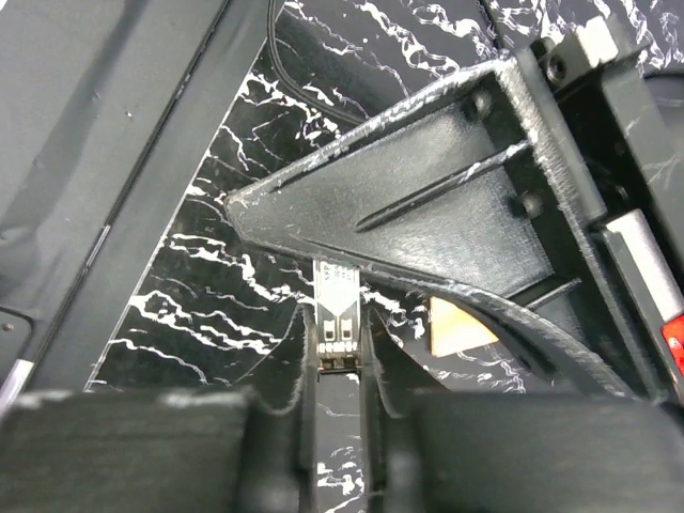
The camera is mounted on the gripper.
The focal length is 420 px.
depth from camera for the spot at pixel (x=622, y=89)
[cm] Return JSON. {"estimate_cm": 9.5}
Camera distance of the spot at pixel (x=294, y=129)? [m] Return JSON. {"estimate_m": 0.394}
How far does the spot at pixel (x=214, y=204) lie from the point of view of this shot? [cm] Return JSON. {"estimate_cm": 37.0}
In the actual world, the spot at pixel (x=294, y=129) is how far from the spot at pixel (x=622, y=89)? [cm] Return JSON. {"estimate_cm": 33.0}
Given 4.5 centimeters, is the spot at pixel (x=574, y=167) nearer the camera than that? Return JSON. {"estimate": false}
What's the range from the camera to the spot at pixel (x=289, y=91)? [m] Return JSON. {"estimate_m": 0.388}
